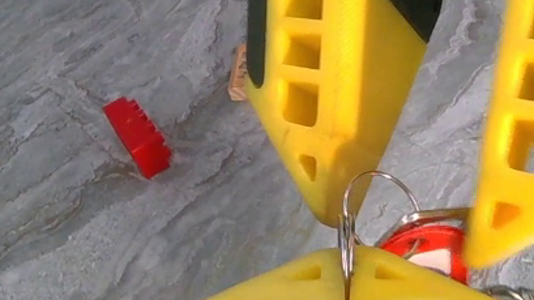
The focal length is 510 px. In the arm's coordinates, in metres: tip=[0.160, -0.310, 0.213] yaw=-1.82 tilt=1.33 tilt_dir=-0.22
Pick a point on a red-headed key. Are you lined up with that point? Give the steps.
Red-headed key: at (424, 245)
Going straight down, the gripper lands: below the image
Error right in the image ≈ 0.015 m
Error up in the image ≈ 0.006 m
Image right, in the arm's axes = (cos(yaw), sin(yaw)) = (cos(-1.82), sin(-1.82)) = (-0.247, -0.969)
Image up, in the arm's axes = (-sin(yaw), cos(yaw)) = (0.969, -0.247)
Move = error right × image right + error up × image up = 0.015 × (-0.247, -0.969) + 0.006 × (0.969, -0.247) = (0.002, -0.016) m
New position = tip + move = (0.160, -0.310) + (0.002, -0.016) = (0.162, -0.326) m
Length of the move = √(0.002² + (-0.016)²) = 0.016 m
Lined up (within 0.02 m)? 0.016 < 0.02, so yes
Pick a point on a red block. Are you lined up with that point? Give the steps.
Red block: at (137, 137)
Going straight down, the gripper lands: below the image
Error right in the image ≈ -0.168 m
Error up in the image ≈ 0.209 m
Image right, in the arm's axes = (cos(yaw), sin(yaw)) = (cos(-1.82), sin(-1.82)) = (-0.247, -0.969)
Image up, in the arm's axes = (-sin(yaw), cos(yaw)) = (0.969, -0.247)
Move = error right × image right + error up × image up = -0.168 × (-0.247, -0.969) + 0.209 × (0.969, -0.247) = (0.244, 0.111) m
New position = tip + move = (0.160, -0.310) + (0.244, 0.111) = (0.404, -0.199) m
Length of the move = √(0.244² + 0.111²) = 0.268 m
Lined up (within 0.02 m)? 0.268 ≥ 0.02, so no
